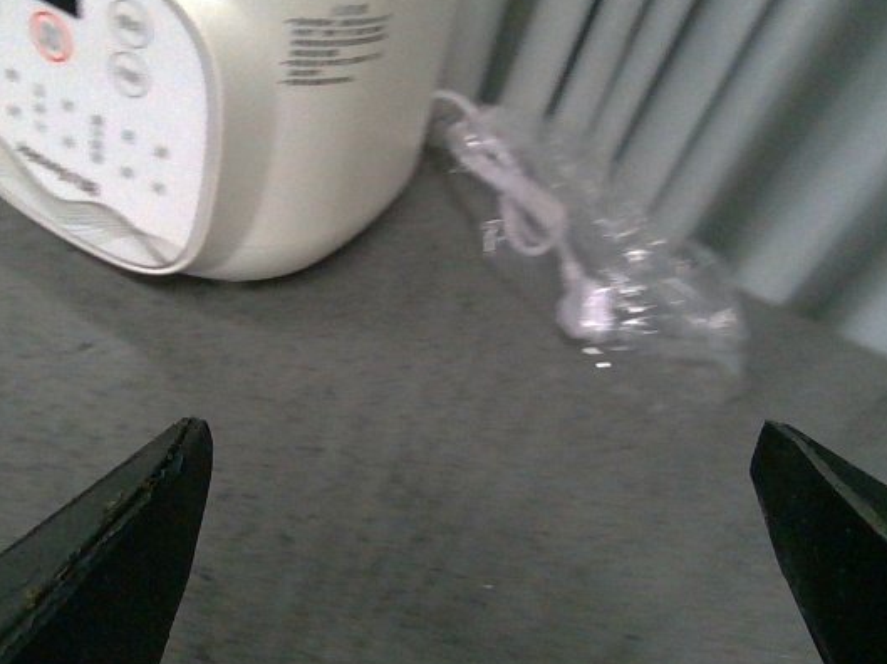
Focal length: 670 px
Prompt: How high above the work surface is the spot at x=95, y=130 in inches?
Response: 3.3 inches

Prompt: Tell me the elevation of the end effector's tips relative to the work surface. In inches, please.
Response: 6.0 inches

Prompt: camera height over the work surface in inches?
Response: 8.9 inches

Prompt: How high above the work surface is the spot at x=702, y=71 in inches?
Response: 5.2 inches

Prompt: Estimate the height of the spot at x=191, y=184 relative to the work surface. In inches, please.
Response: 3.2 inches

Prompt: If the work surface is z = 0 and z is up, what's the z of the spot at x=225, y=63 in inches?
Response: 5.2 inches

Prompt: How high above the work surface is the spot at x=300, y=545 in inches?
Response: 0.0 inches

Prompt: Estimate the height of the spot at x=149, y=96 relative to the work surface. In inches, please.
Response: 4.3 inches

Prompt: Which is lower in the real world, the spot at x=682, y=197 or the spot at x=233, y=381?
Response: The spot at x=233, y=381

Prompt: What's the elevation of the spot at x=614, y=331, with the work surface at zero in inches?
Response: 0.8 inches

